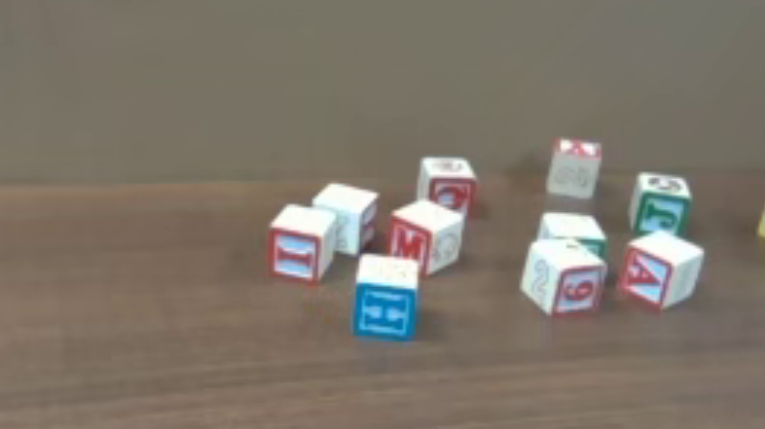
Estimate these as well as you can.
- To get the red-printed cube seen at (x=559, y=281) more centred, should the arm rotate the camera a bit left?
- no
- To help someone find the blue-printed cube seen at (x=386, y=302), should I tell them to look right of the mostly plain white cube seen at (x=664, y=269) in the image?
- no
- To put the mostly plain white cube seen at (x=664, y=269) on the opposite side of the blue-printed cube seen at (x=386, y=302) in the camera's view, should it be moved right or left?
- left
